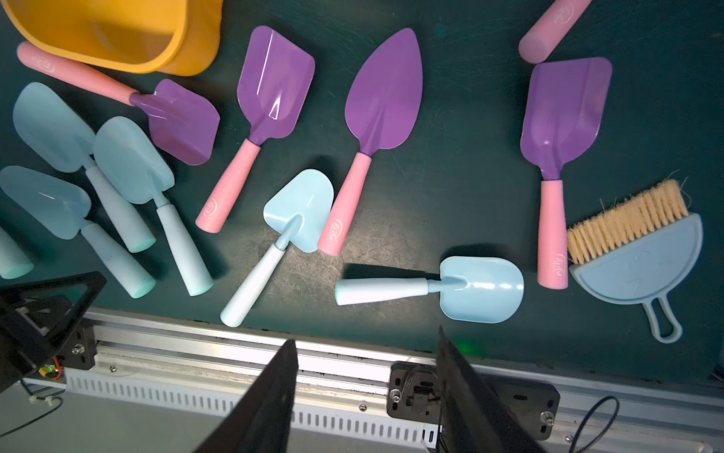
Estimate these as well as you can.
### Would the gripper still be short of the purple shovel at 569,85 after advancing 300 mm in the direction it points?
No

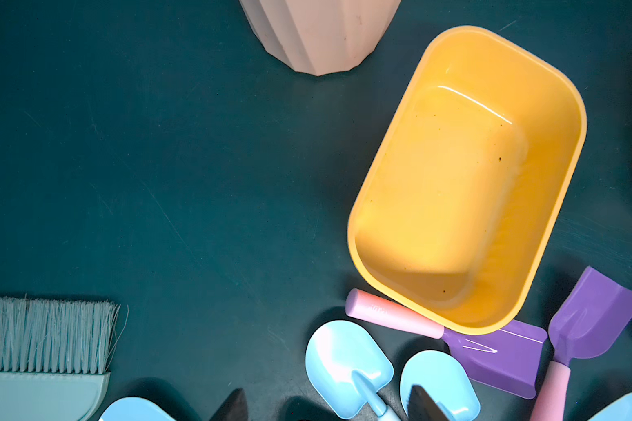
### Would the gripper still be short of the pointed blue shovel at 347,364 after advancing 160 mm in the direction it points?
No

